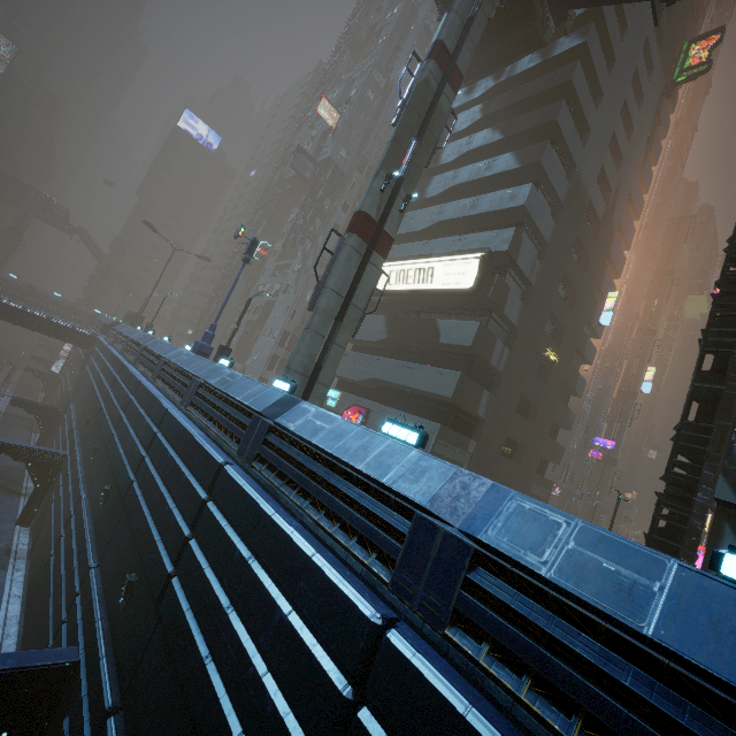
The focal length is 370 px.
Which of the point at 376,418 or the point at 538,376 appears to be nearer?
the point at 376,418

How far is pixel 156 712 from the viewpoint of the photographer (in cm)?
752

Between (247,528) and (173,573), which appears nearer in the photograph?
(247,528)

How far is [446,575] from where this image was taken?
4824mm

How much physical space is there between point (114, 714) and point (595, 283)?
1379 inches

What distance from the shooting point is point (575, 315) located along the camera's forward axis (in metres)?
27.9

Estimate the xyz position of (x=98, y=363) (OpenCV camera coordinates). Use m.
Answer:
(-22.10, -0.33, 30.16)

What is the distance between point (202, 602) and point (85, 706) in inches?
221

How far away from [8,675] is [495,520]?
43.4 ft

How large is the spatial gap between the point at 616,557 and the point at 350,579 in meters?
3.56

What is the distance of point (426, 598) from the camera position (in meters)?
4.89

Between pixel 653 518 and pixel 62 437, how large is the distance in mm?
36576

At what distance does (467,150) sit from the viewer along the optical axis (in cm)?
2683

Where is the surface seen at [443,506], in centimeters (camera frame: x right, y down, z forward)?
(114, 209, 555)

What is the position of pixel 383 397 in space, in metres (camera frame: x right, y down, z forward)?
(1.05, 1.98, 24.88)

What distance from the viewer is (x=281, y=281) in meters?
47.5

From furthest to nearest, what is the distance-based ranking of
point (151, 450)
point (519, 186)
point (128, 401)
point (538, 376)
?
point (538, 376) > point (519, 186) > point (128, 401) > point (151, 450)

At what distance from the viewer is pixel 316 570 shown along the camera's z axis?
19.0 feet

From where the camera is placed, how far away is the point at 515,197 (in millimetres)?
21844

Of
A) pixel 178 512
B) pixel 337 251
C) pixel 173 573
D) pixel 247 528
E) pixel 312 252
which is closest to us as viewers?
pixel 247 528

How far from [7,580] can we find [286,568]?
22.3 metres

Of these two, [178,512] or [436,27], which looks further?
[436,27]

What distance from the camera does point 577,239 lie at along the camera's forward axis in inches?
1046
